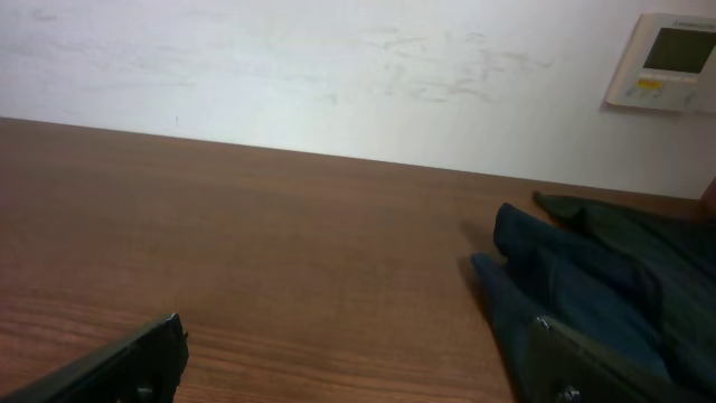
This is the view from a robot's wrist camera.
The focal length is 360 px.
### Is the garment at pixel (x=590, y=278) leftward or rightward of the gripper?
right

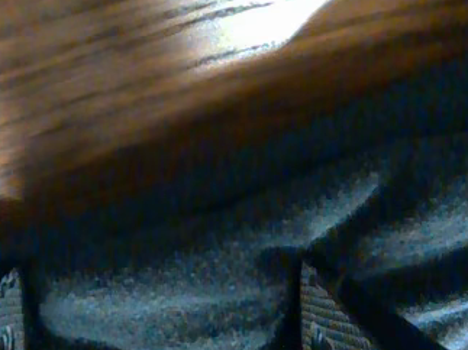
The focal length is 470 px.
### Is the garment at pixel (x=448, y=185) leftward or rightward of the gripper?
right

